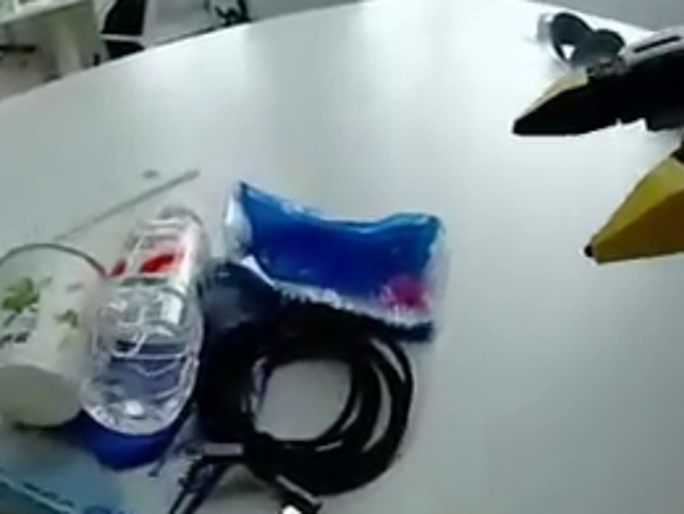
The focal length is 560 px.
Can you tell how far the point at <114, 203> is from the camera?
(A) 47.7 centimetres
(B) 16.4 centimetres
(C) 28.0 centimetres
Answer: A
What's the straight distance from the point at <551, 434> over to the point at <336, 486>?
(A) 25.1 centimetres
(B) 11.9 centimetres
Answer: B
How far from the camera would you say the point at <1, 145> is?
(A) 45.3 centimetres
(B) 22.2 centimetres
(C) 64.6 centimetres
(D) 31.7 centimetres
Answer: C
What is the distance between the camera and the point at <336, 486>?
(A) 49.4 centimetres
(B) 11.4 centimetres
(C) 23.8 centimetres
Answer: C
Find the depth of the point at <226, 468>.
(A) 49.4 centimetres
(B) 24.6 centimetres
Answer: B
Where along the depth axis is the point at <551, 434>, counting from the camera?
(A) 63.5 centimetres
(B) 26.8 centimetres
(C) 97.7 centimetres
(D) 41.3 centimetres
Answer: B
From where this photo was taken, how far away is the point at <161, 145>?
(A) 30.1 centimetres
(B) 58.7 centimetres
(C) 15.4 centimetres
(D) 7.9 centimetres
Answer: B
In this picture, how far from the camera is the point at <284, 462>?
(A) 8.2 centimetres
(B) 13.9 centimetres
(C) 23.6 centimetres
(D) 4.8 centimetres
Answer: C
